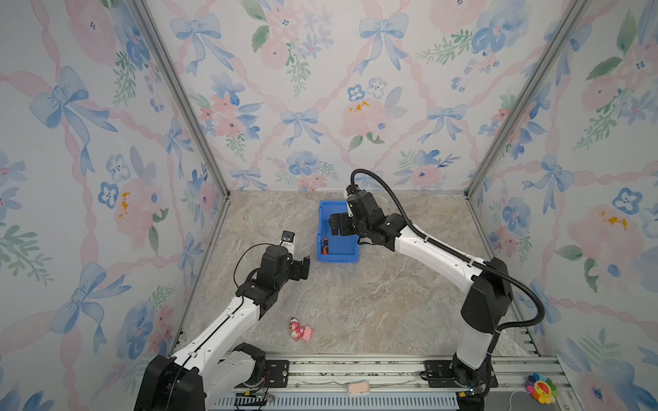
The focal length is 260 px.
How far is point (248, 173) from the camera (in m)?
1.19
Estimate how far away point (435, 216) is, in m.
1.14
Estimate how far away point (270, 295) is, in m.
0.61
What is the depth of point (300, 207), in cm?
116.7
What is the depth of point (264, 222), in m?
1.11
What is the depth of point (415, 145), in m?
1.06
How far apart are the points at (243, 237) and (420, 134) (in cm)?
84.0
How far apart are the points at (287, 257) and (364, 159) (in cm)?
64.6
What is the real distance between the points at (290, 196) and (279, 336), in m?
0.62
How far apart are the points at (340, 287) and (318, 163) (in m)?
0.55
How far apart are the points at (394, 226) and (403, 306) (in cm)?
42.4
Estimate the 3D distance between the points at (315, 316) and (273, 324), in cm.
14.2
